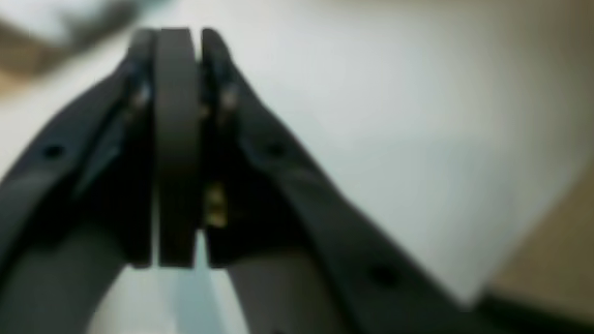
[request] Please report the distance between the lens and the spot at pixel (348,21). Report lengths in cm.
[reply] 16.2
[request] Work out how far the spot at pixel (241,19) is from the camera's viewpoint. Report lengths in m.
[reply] 0.153
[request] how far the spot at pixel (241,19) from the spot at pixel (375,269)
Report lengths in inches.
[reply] 4.0
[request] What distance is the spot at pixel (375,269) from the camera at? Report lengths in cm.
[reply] 6.9
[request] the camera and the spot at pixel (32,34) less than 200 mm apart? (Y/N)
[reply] Y
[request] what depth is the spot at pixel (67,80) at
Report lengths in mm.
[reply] 139
